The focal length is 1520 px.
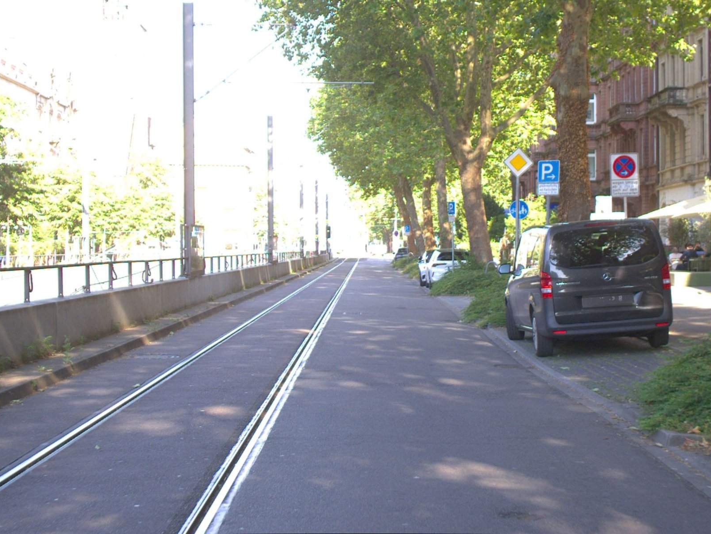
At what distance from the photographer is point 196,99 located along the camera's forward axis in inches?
1387

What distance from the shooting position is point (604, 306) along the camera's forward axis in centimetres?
2074

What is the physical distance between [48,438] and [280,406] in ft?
10.4

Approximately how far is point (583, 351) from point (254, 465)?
1052cm

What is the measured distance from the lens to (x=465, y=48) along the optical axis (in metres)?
52.3

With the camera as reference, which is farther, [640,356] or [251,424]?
[640,356]

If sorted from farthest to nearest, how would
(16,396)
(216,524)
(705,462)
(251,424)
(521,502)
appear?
(16,396) > (251,424) > (705,462) > (521,502) > (216,524)

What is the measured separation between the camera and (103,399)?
17216 mm

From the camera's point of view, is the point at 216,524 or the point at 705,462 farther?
the point at 705,462

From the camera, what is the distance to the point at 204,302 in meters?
33.9

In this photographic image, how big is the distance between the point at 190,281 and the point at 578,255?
13.3 meters

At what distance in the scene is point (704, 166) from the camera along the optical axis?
239 feet

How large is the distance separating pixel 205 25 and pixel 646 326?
1745cm

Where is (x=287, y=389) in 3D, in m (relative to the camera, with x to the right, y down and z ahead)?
(-0.80, 1.44, 18.07)

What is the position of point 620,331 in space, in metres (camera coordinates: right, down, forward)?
(3.62, 0.87, 20.79)

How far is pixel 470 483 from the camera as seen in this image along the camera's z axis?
1078 centimetres

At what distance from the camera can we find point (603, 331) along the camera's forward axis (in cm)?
2086

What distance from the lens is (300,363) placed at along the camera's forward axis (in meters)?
21.8

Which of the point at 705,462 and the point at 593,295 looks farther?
the point at 593,295

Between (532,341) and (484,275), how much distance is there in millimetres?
21909

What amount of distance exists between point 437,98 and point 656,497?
151ft

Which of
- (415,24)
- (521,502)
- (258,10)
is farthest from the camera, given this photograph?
(415,24)

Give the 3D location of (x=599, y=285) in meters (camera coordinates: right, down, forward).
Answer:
(3.33, 0.25, 20.82)
